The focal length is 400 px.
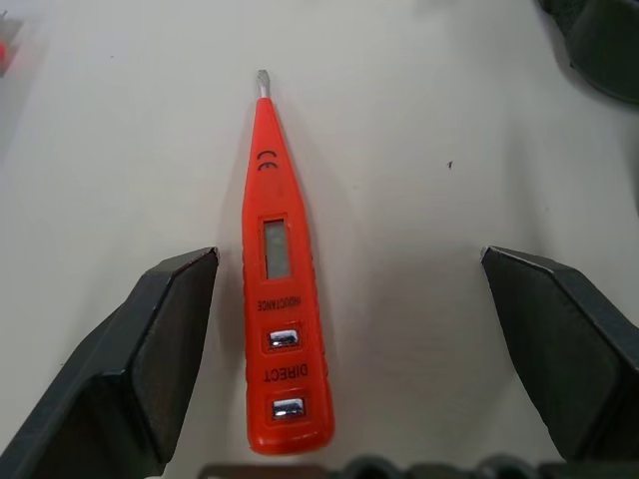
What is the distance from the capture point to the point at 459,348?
0.09m

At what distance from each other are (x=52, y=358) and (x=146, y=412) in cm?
5.1

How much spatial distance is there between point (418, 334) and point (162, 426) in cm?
5.7

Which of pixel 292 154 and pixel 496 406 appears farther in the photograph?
pixel 292 154

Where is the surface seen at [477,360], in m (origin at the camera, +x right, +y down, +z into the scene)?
(0.036, 0.028, 0.090)

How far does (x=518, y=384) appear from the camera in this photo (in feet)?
0.29

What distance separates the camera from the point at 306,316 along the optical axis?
0.09 m

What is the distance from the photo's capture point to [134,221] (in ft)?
0.36

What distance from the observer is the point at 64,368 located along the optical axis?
59 millimetres

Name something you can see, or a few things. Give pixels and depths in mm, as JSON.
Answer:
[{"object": "slim orange tester screwdriver", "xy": [277, 298], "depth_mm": 88}]

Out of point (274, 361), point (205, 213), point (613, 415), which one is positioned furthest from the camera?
point (205, 213)

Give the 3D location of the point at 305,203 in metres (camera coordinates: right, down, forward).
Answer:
(-0.004, -0.010, 0.110)

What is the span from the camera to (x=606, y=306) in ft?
0.22

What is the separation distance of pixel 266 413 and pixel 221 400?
0.049ft

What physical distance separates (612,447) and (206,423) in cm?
7.5

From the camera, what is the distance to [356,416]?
8.6 cm

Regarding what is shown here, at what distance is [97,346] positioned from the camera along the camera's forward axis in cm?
6.1

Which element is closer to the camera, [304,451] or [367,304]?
[304,451]
